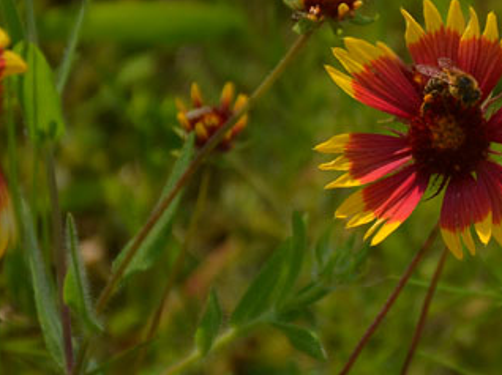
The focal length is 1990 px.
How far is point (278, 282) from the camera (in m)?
0.379
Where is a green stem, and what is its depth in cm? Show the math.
Pixel: (194, 167)
Endpoints: (93, 309), (305, 32)
Span in pixels = √((305 − 93)² + (309 − 32)²) = 349 px
Physical span ≈ 6.6 cm
Distance = focal length × physical span ÷ span in pixels = 1990 × 6.6 ÷ 349 = 37.6 cm
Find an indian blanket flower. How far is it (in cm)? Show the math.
Pixel: (441, 133)
Endpoints: (428, 0), (457, 256)
Span in pixels = √((457 − 428)² + (256 − 0)²) = 258 px
Physical span ≈ 4.9 cm
Distance = focal length × physical span ÷ span in pixels = 1990 × 4.9 ÷ 258 = 37.8 cm
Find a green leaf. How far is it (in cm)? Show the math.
Pixel: (153, 22)
Endpoints: (44, 22), (245, 21)
Span in pixels = √((245 − 44)² + (22 − 21)²) = 201 px
Physical span ≈ 5.3 cm
Distance = focal length × physical span ÷ span in pixels = 1990 × 5.3 ÷ 201 = 52.5 cm
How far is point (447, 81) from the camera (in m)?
0.374
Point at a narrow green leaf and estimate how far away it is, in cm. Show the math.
Pixel: (41, 285)
Endpoints: (18, 196), (62, 371)
Span in pixels = √((62 − 18)² + (371 − 196)²) = 180 px
Physical span ≈ 3.4 cm
Distance = focal length × physical span ÷ span in pixels = 1990 × 3.4 ÷ 180 = 37.6 cm
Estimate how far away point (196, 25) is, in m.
0.523
